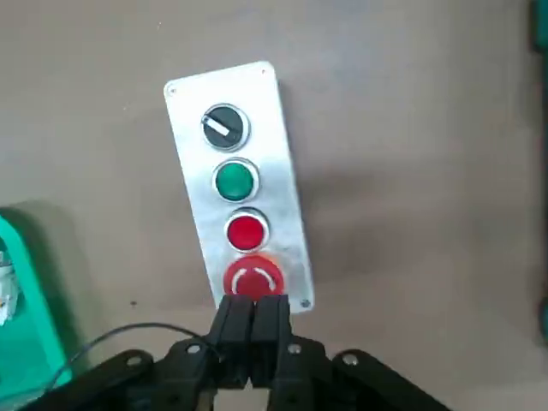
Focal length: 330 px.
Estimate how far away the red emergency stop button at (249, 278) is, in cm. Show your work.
True span ~ 3.7 cm
Edge pixels: (223, 286), (279, 270)
Span in pixels = sqrt((279 - 223)**2 + (286 - 270)**2) = 58 px
Distance from the camera = focal length * true span / span in pixels = 330 * 3.7 / 58 = 21.1 cm
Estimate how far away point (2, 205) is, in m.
0.300
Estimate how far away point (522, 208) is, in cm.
27.5
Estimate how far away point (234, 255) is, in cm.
22.3
